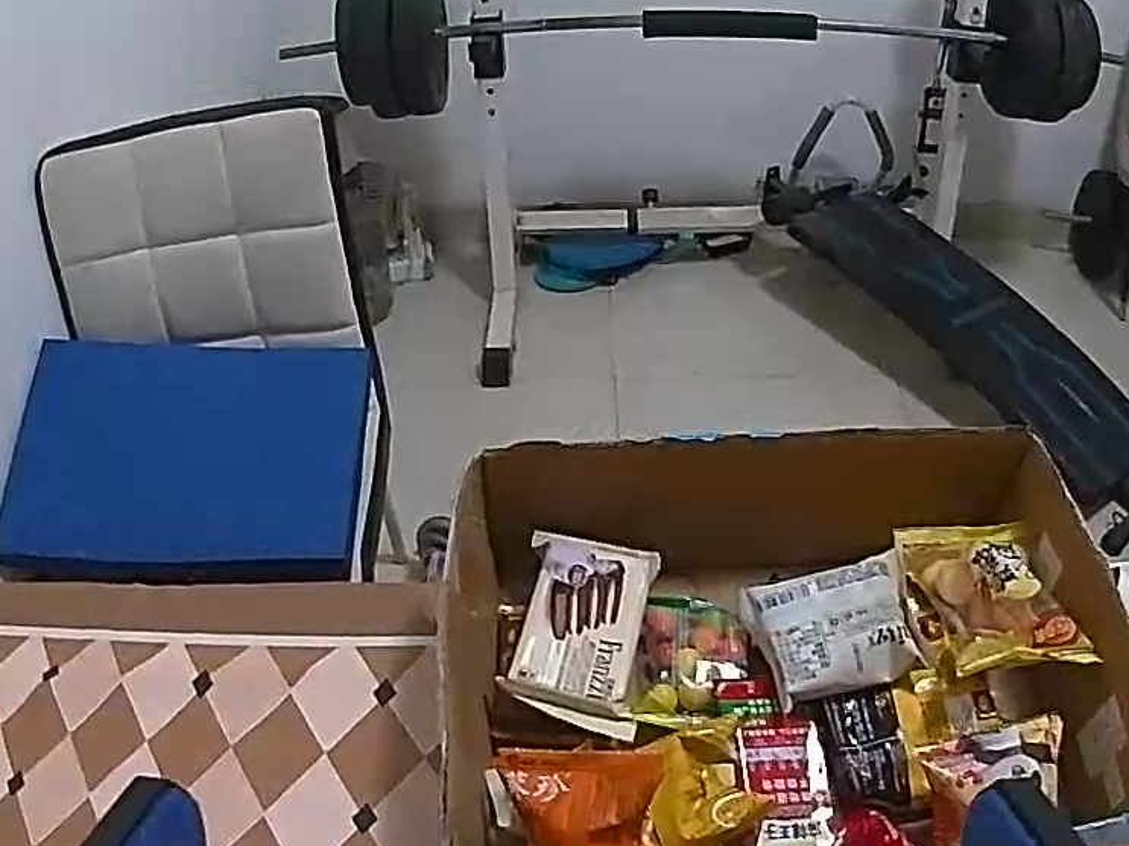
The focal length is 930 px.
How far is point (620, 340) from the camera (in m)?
2.029
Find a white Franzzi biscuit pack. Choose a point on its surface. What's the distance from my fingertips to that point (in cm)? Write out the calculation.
Where the fingertips would meet: at (575, 754), depth ~ 13.1 cm
White Franzzi biscuit pack: at (579, 641), depth ~ 49.9 cm
Ahead = object depth - fingertip depth = 49.9 - 13.1 = 36.8 cm
Right of the fingertips ~ 0.2 cm
Down from the fingertips ~ 3.5 cm
Distance = sqrt(ahead**2 + right**2 + down**2) = sqrt(36.8**2 + 0.2**2 + 3.5**2) = 37.0 cm
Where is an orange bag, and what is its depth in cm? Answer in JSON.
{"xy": [579, 810], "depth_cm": 40.4}
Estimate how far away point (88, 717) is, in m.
0.534
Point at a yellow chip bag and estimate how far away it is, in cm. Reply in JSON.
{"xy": [991, 596], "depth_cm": 46.3}
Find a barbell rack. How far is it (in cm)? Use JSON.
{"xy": [724, 28], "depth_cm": 161.9}
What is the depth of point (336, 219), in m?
1.049
